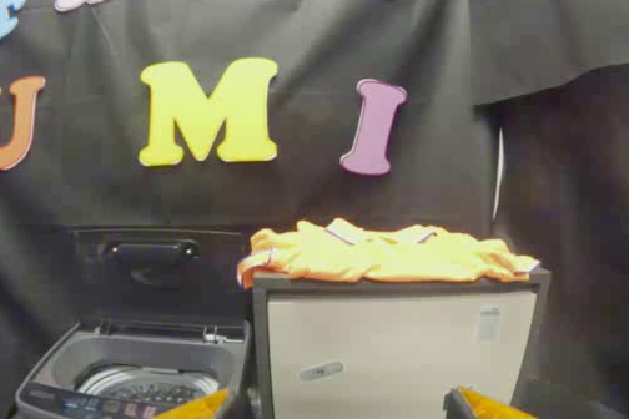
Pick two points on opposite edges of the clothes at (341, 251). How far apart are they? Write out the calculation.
Actual span: about 37.5 cm
Edges: (249, 253), (512, 249)
Apparent span = sqrt((512 - 249)^2 + (253 - 249)^2) = 263 px
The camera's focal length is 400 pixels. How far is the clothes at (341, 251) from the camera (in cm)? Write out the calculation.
Depth = focal length * actual span / apparent span = 400 * 37.5 / 263 = 57.0 cm
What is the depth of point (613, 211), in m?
0.682
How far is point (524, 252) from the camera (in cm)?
97.4
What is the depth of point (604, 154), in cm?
68.5
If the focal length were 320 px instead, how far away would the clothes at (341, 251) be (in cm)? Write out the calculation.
Depth = focal length * actual span / apparent span = 320 * 37.5 / 263 = 45.6 cm
